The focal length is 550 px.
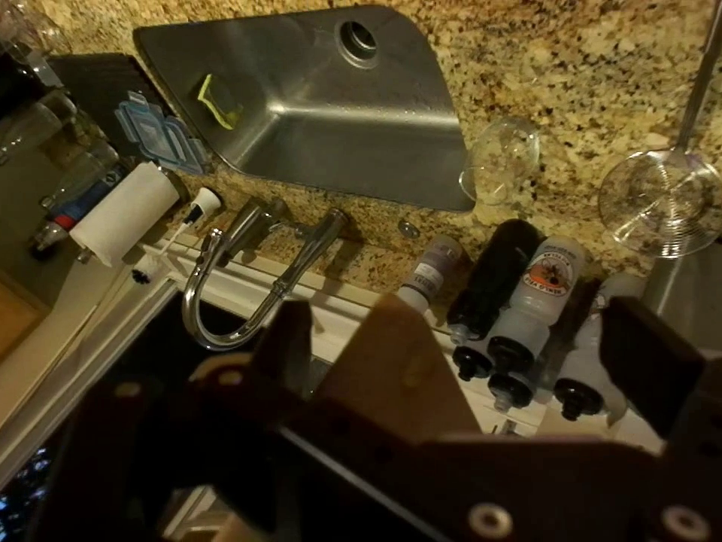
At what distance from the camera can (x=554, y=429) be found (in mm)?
852

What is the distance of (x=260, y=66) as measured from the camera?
54.42 inches

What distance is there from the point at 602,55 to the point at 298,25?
2.664ft

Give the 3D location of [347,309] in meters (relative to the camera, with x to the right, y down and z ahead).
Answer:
(-0.028, 0.080, 1.163)

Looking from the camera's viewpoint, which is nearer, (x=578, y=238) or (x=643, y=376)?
(x=643, y=376)

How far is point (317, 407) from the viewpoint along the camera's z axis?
0.095m

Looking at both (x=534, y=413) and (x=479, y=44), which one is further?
(x=534, y=413)

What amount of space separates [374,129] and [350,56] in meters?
0.165

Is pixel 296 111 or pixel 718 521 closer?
pixel 718 521

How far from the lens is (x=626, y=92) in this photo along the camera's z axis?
0.626 m

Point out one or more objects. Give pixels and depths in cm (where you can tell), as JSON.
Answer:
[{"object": "wire strainer", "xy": [663, 199]}, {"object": "clear glass", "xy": [505, 162]}, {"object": "sink", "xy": [320, 83], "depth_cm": 132.3}, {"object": "speckled counter", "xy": [568, 91], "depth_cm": 66.6}]

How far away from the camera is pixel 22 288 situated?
1536 millimetres

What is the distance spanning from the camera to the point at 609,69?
61.6 centimetres

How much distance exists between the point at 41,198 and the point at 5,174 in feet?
0.388

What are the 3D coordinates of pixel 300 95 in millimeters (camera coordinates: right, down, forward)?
(-154, -445, 1403)

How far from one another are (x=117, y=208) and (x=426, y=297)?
98.1 cm

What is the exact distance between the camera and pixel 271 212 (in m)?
1.377

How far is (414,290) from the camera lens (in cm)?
98.0
